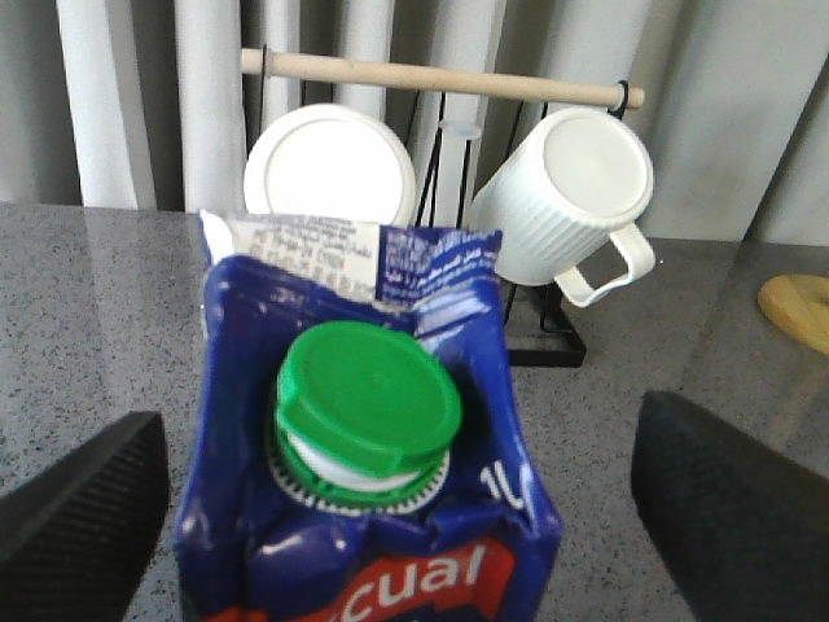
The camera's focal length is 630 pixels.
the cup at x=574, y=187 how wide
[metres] 0.099 m.
